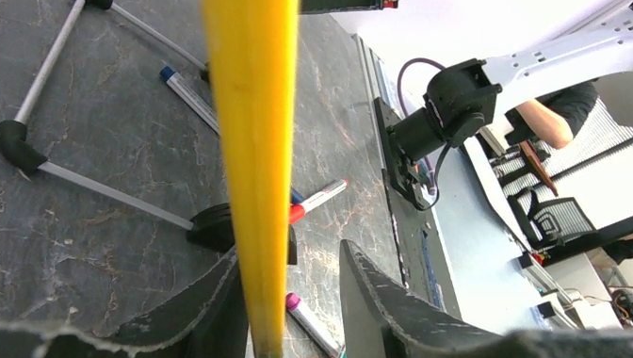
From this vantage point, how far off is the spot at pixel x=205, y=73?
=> 327 millimetres
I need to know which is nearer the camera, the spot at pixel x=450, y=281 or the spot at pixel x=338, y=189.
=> The spot at pixel x=338, y=189
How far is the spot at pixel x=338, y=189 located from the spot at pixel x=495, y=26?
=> 624 millimetres
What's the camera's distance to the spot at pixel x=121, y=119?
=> 240 millimetres
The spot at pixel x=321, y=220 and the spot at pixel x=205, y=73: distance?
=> 155 millimetres
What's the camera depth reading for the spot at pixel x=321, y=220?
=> 355 millimetres
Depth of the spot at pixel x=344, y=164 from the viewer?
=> 453 millimetres
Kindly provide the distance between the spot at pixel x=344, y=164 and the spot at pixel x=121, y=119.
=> 259 millimetres
